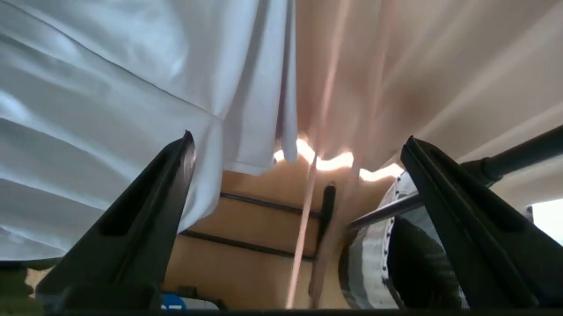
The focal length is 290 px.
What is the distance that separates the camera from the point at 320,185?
105.8 centimetres

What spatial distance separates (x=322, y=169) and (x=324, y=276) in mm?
371

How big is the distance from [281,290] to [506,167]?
843 mm

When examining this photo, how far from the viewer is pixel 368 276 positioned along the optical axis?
29.40 inches

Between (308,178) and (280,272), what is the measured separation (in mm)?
340

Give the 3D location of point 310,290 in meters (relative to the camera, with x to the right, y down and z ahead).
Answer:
(0.112, 0.452, 0.966)

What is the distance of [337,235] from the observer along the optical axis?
3.297 ft

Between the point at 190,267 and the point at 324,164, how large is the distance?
0.584 meters

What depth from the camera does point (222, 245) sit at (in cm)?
97.8

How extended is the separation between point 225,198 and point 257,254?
0.222 meters

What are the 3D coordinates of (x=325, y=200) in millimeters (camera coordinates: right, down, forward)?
(171, 158, 1045)

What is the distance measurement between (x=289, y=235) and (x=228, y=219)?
0.730 ft

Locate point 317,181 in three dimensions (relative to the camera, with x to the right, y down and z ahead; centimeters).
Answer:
(14.5, 9.0, 106.2)

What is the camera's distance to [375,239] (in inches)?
28.17

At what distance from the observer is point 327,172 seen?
107.2cm

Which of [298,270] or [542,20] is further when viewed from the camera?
[298,270]

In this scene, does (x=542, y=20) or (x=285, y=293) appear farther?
(x=285, y=293)

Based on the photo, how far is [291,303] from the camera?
94.4 centimetres

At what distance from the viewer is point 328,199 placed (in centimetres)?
104.6

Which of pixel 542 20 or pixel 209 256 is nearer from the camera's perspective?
pixel 542 20

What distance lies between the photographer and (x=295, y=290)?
37.90 inches
